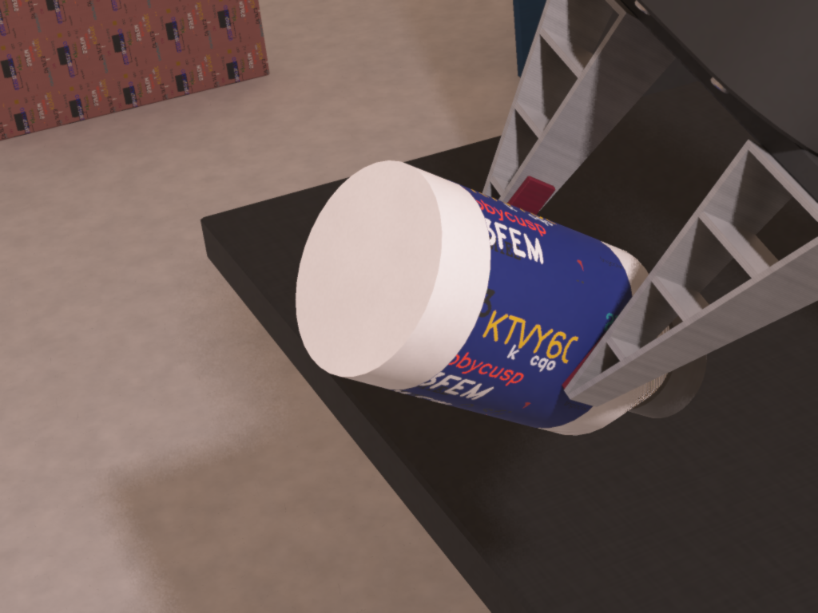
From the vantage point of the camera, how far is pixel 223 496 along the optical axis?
6.806ft

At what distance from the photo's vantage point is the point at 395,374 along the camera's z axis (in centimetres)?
32.2

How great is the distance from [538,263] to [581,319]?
1.9 cm

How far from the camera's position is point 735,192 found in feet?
1.04

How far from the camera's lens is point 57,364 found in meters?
2.46

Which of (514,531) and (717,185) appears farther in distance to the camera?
(514,531)

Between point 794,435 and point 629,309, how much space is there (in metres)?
0.32

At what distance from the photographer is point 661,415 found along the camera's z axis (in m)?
0.39

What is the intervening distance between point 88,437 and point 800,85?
2051mm

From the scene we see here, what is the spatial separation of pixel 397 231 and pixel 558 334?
0.05 meters

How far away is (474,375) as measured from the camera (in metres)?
0.33

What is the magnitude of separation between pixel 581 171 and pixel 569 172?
0.52 meters

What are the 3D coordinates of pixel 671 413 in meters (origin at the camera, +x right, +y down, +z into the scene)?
(0.072, 0.029, 0.392)

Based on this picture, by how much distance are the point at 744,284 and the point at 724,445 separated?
332 millimetres

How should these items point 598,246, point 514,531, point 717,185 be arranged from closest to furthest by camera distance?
point 717,185
point 598,246
point 514,531

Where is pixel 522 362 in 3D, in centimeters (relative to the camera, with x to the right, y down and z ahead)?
(2.6, 1.3, 33.3)

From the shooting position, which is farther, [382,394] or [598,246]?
[382,394]

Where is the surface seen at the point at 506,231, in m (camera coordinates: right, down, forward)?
(0.022, -0.017, 0.329)

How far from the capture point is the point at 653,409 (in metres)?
0.39

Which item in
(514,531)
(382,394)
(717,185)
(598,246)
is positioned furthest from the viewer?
(382,394)

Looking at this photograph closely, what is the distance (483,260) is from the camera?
319mm

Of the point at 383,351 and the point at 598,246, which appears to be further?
the point at 598,246

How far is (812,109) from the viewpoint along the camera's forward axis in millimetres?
299
